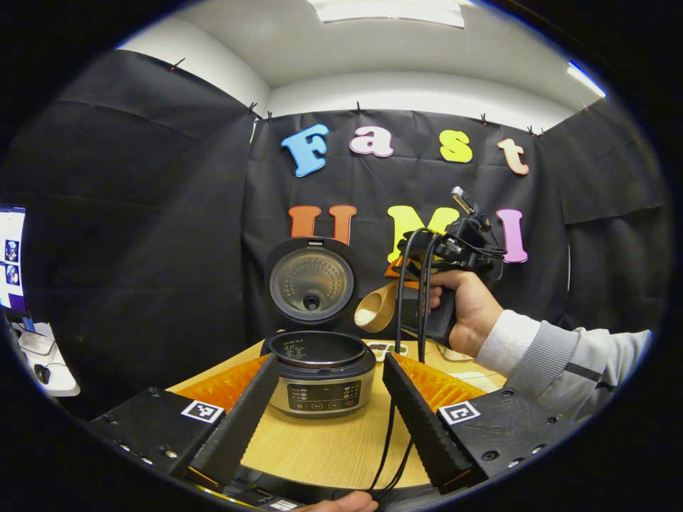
Let me know the depth of point (470, 163). Answer in centimeters. Leave out the unit.
91.2
Which is nearer to the camera, would you say: the silver-and-black rice cooker @ (321, 377) or point (382, 136)?
silver-and-black rice cooker @ (321, 377)
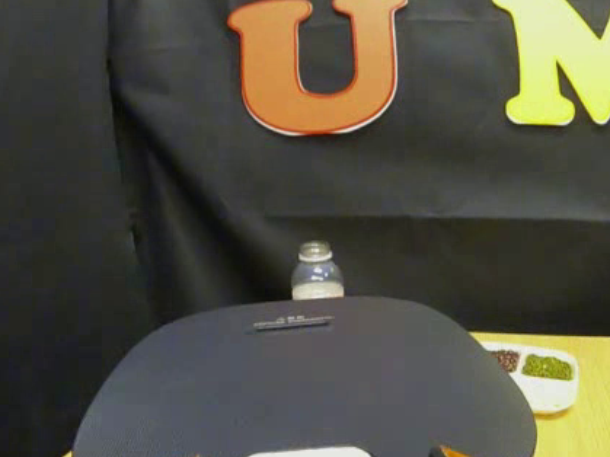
Let me know the depth of the rice cooker @ (306, 408). Answer in centimeters. Leave out the unit.
19.1
Which is nearer to the camera, would you say: the small bottle @ (316, 271) or point (222, 256)?
small bottle @ (316, 271)
